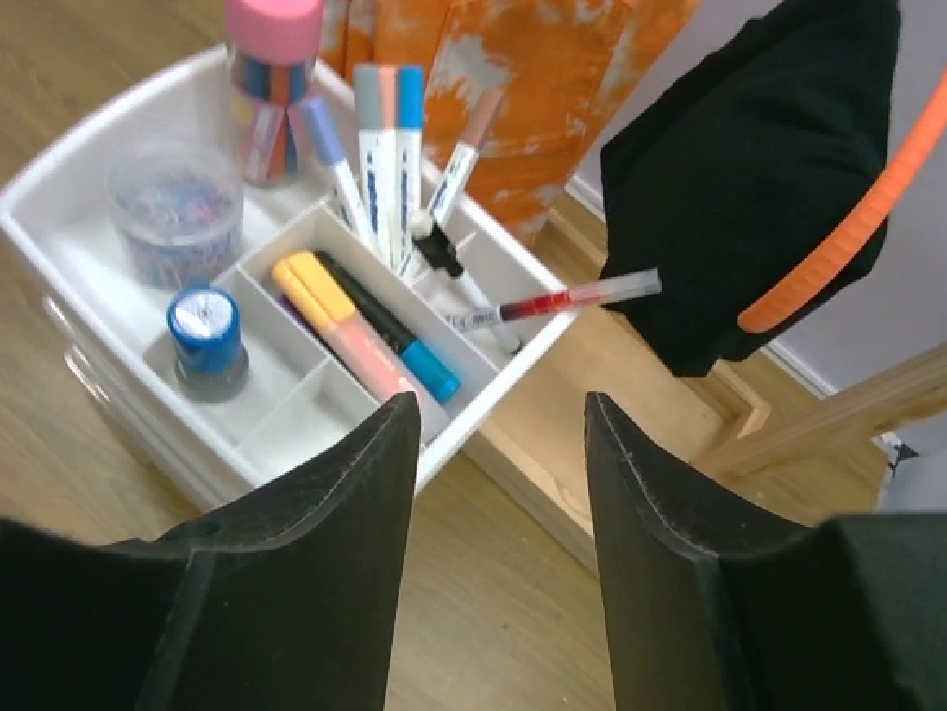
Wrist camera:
If the gripper moved sideways into the blue cap at x=411, y=75, which side of the gripper, left or right, would trail behind the contact, as the camera sees it? right
With pixel x growing to the right, is the blue cap at x=411, y=75's x-coordinate larger or smaller than the gripper's in the camera image? smaller
If a printed copy of the photo were rotated by 180 degrees once, where would the white plastic divided tray at x=302, y=401 be, right or left? right
